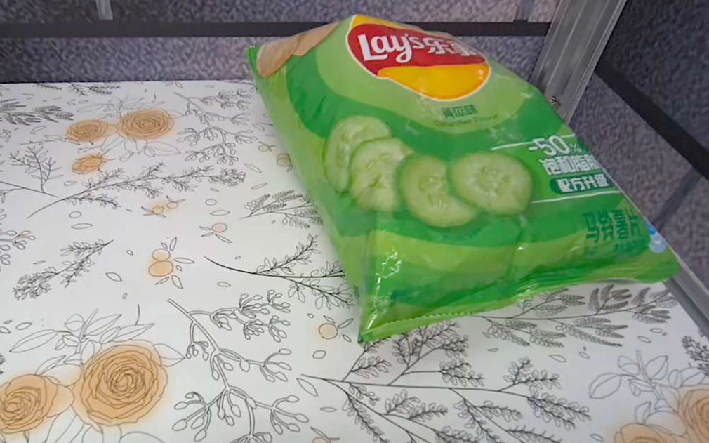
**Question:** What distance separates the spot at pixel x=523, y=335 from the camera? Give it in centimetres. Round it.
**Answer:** About 25 centimetres from the camera.

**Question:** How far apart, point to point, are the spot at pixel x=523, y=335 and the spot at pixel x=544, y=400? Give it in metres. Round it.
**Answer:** ~0.03 metres

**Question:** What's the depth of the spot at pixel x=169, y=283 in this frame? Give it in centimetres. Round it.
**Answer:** I'd estimate 23 centimetres.

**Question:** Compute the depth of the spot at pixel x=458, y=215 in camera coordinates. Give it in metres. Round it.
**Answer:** About 0.22 metres from the camera.

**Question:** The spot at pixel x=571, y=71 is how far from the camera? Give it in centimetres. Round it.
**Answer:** Roughly 49 centimetres from the viewpoint.

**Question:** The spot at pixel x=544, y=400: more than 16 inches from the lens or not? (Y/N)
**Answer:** N

